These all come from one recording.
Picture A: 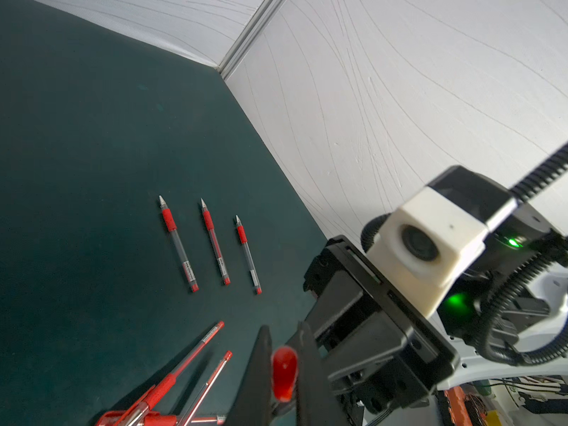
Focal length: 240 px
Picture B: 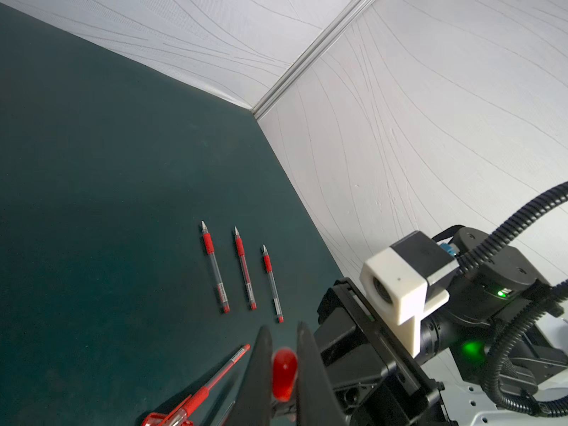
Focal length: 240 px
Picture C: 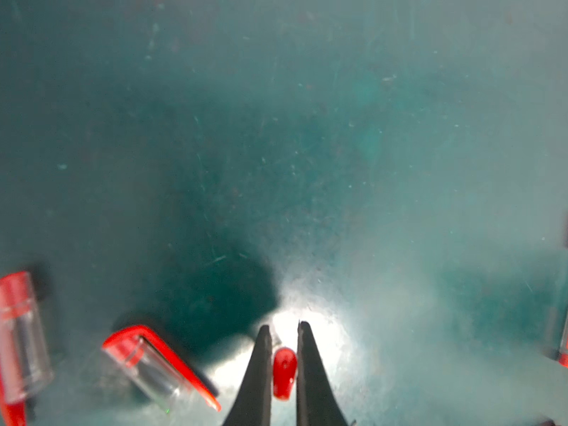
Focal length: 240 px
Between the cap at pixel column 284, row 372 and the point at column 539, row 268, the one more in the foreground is the cap at pixel column 284, row 372.
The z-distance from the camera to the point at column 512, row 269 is 16.6 centimeters.
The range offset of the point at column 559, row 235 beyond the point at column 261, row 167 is 8.0 centimeters.
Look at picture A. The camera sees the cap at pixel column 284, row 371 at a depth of 8.0 centimeters.
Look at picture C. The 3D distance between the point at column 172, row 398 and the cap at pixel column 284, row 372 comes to 4.6 centimeters.
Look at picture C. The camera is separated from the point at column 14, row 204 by 7.5 centimeters.
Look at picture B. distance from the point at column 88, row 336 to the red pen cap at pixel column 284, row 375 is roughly 22.0 centimeters
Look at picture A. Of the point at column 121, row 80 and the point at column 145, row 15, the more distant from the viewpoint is the point at column 145, row 15.
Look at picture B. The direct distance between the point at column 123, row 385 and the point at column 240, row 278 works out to 19.4 centimeters.
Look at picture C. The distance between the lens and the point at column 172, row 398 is 9.6 centimeters.
